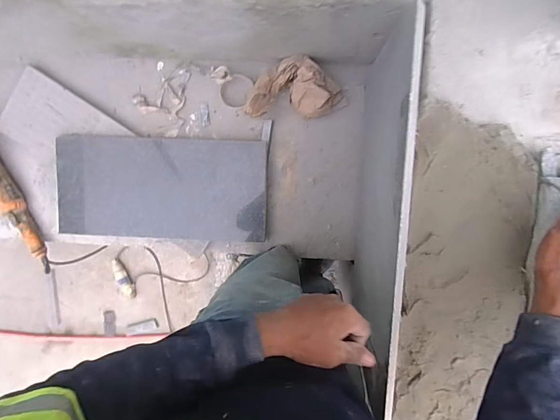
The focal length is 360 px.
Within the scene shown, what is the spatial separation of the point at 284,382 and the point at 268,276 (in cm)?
27.5

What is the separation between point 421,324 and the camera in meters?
0.509

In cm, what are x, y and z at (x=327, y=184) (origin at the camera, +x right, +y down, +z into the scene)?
(11.6, -6.3, 86.2)

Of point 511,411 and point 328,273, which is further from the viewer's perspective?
point 328,273

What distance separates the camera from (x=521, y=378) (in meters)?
0.372

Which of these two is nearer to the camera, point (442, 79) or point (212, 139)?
point (442, 79)

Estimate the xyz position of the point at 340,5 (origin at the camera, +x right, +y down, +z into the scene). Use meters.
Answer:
(0.090, -0.305, 0.514)

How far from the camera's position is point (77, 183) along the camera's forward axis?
88.7 cm

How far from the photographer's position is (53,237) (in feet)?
3.123

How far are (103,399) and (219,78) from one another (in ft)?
2.233

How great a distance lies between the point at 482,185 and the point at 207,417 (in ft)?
1.422

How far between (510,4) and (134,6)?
1.819 ft

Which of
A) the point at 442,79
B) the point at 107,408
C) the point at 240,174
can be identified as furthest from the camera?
the point at 240,174

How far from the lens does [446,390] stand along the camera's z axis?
1.720 feet

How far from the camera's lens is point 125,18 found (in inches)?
24.31

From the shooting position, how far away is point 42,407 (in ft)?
0.925

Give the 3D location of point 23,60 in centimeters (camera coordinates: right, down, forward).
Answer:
(-64.0, -37.6, 90.0)

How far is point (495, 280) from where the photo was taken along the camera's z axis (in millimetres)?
490

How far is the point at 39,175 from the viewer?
0.936m

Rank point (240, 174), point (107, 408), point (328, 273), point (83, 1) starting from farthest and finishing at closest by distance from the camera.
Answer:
point (328, 273)
point (240, 174)
point (83, 1)
point (107, 408)

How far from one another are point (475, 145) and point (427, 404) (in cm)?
37.9

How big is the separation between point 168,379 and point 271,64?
671mm

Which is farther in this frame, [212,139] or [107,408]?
[212,139]
